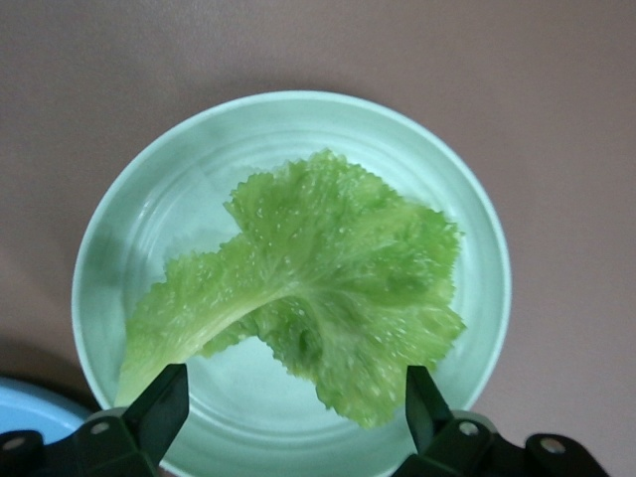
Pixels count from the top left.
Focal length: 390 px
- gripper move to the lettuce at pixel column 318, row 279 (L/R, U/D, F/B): Right: 9 millimetres, up: 44 millimetres, forward: 15 millimetres
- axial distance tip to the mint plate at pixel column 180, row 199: 14 millimetres
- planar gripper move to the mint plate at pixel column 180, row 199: Left: 52 millimetres, up: 81 millimetres
